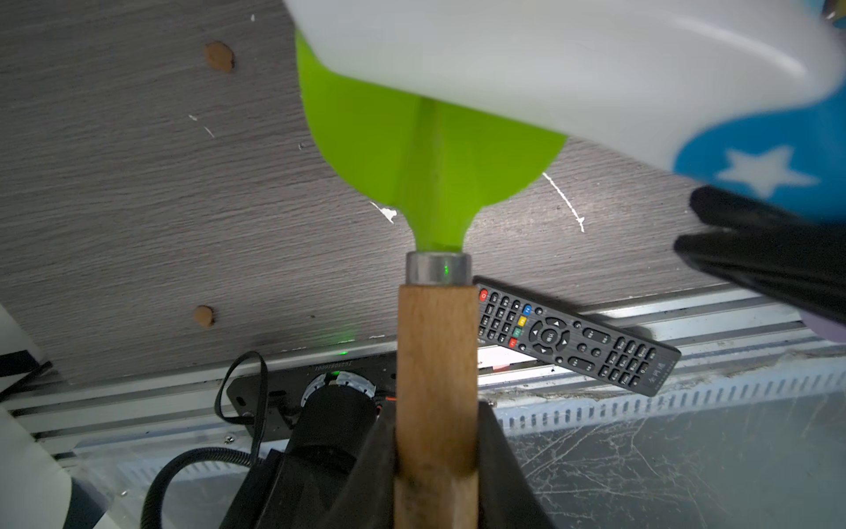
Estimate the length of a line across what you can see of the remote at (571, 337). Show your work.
Actual size: about 4.2 cm
Edges: (561, 367), (579, 317)
Size in pixels = sqrt((579 - 561)^2 + (367 - 317)^2) = 53 px
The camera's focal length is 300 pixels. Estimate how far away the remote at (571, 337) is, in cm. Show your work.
Depth = focal length * actual size / size in pixels = 300 * 4.2 / 53 = 23.8 cm
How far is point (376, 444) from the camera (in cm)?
7.4
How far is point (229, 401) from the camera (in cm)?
26.7
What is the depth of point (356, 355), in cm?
25.1
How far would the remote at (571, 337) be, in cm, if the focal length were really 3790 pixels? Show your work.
Depth = focal length * actual size / size in pixels = 3790 * 4.2 / 53 = 300.3 cm
